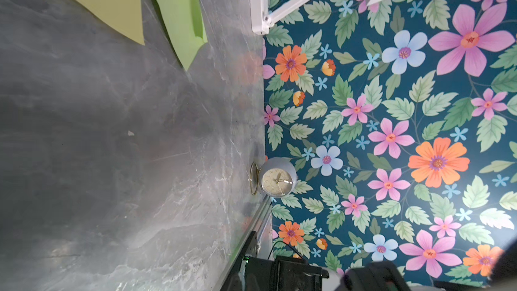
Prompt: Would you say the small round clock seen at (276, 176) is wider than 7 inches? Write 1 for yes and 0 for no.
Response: 0

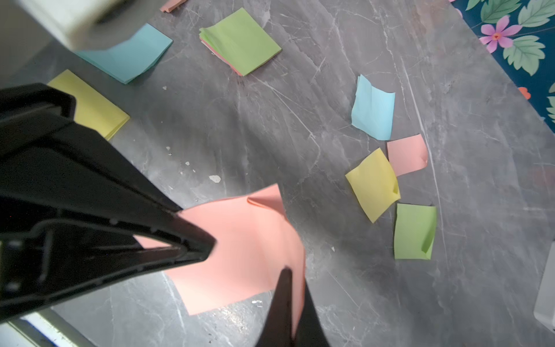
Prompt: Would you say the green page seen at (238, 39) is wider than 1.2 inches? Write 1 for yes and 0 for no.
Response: 1

